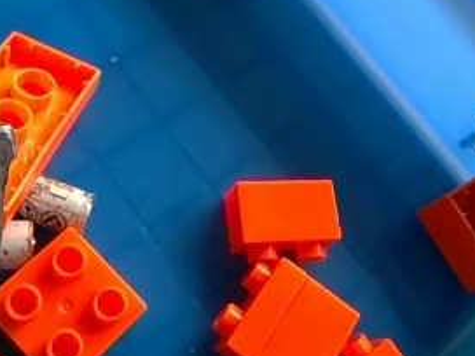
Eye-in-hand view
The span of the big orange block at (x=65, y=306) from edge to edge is 2.8 cm.
